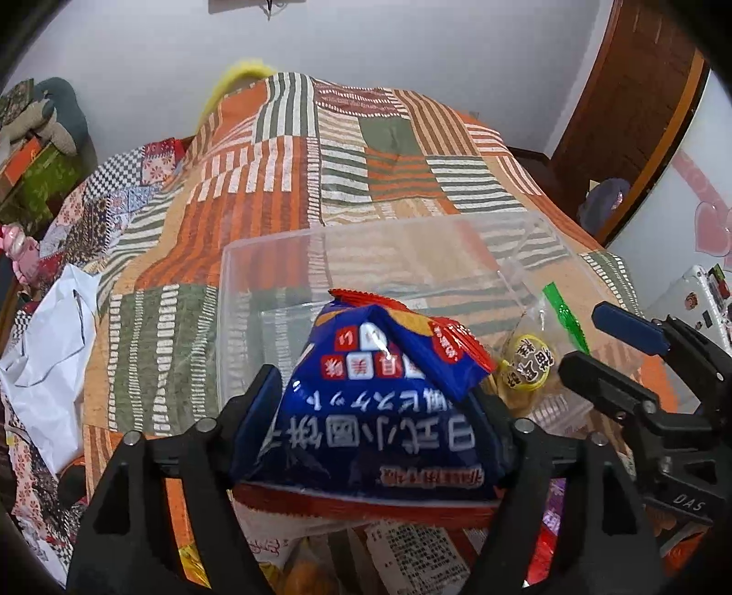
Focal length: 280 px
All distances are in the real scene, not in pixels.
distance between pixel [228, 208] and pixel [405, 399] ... 0.321 meters
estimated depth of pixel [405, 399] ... 0.078 meters
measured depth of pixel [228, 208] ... 0.304 meters
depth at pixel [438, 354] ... 0.089 meters
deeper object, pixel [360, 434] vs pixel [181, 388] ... pixel [181, 388]
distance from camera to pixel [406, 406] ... 0.078 meters
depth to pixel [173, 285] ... 0.195 meters
